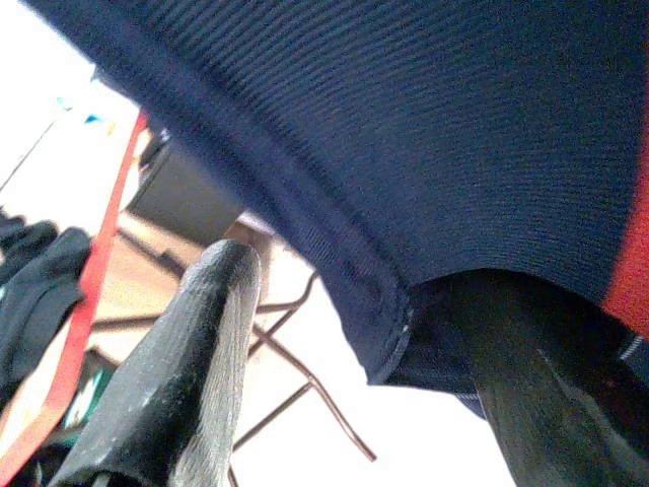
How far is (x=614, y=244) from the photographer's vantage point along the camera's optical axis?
6.2 centimetres

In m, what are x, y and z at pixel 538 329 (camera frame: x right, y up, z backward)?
(0.034, -0.014, -0.065)

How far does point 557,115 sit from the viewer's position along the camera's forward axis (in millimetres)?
62

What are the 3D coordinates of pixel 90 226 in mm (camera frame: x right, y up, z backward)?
(-294, 19, -503)

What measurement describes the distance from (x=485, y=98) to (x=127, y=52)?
59mm

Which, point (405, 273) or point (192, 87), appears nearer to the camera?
point (192, 87)

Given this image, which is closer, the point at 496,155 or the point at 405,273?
the point at 496,155

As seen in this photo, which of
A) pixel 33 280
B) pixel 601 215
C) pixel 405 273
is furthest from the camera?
pixel 33 280

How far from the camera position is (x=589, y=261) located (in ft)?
0.21

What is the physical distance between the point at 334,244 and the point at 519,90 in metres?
0.04

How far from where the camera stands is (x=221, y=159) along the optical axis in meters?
0.08

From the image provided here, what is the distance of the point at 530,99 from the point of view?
62 mm

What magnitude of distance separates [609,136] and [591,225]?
0.044 ft

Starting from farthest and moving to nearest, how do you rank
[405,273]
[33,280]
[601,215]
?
1. [33,280]
2. [405,273]
3. [601,215]

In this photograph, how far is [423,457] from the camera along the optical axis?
789 mm

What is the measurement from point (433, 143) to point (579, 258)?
30 mm

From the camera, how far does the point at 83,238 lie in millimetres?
471

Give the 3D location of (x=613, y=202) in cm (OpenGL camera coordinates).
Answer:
(4.3, 0.6, -6.2)

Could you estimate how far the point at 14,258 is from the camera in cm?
42.3

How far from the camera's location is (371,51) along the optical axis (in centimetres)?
6.2

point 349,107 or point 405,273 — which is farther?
point 405,273
